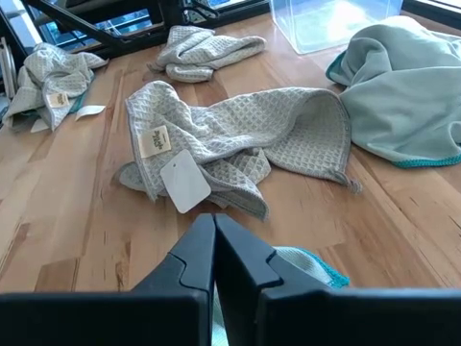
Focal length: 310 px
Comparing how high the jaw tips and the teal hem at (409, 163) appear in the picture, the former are lower.
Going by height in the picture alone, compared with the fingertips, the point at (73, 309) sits lower.
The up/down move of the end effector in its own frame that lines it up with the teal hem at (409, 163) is 2.8 cm down.
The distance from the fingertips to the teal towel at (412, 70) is 26.8 cm.
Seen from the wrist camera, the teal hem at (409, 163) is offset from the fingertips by 17.7 cm to the right.
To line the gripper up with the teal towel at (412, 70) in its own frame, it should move 18.5 cm to the right and 4.6 cm up.
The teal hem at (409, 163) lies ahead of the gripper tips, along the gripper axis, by 15.2 cm.
